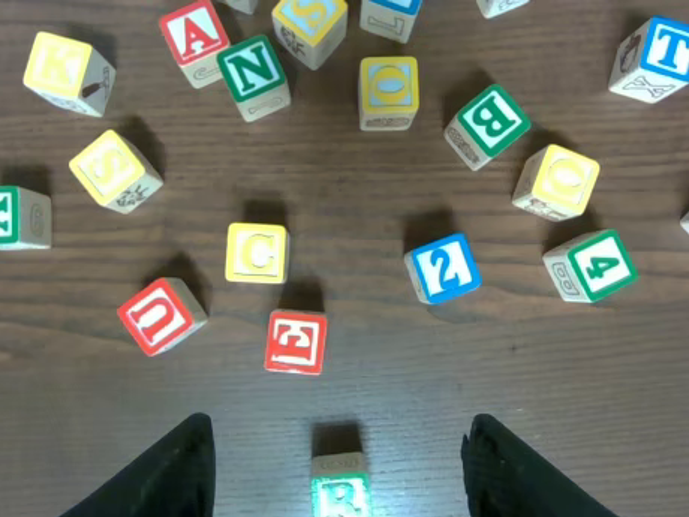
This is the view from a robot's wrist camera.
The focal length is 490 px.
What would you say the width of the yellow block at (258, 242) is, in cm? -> 3 centimeters.
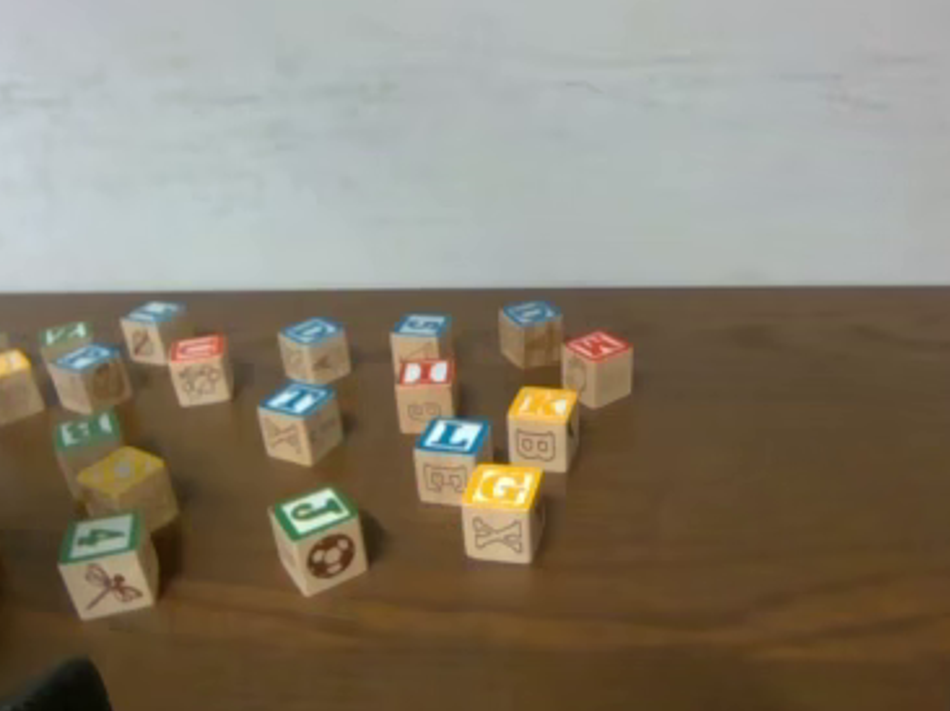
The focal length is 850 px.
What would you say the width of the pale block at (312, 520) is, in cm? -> 4 centimeters.
